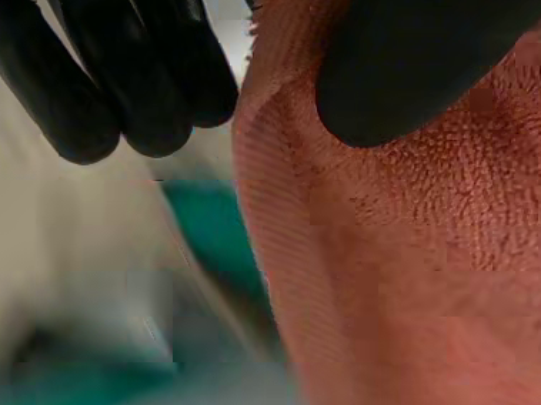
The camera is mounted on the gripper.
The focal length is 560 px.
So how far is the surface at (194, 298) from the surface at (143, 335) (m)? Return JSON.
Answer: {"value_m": 0.047}
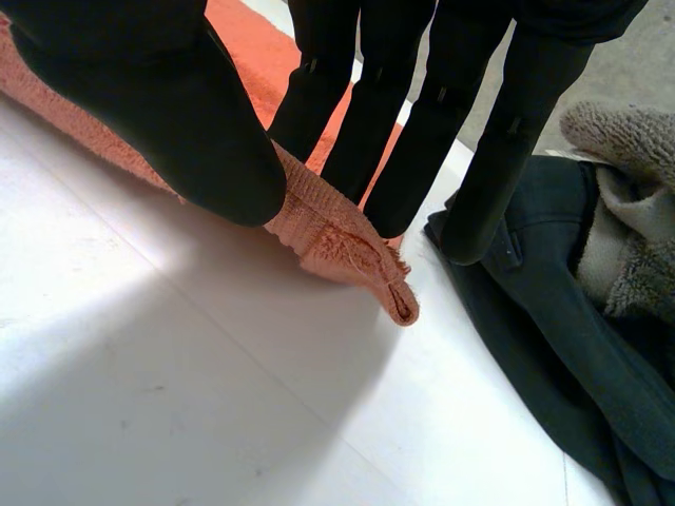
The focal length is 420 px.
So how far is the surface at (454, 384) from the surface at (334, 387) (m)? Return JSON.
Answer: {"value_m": 0.068}
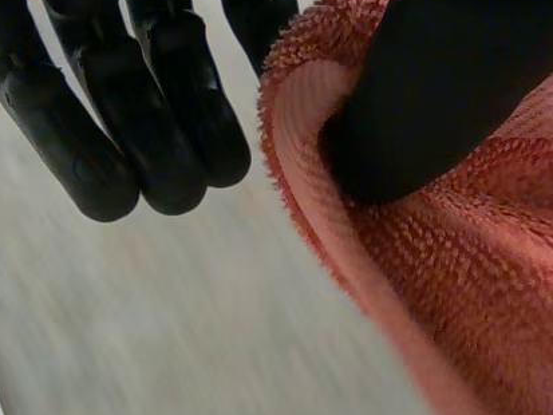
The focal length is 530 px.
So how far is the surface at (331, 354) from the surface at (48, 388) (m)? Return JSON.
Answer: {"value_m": 0.292}
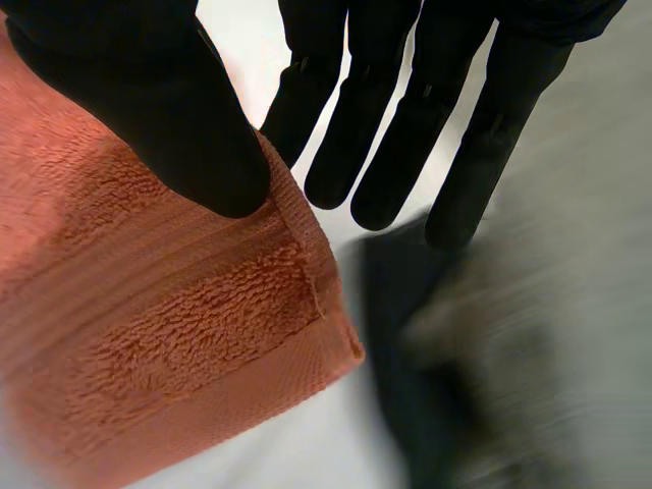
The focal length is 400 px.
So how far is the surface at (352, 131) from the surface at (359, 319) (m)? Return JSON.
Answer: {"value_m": 0.187}
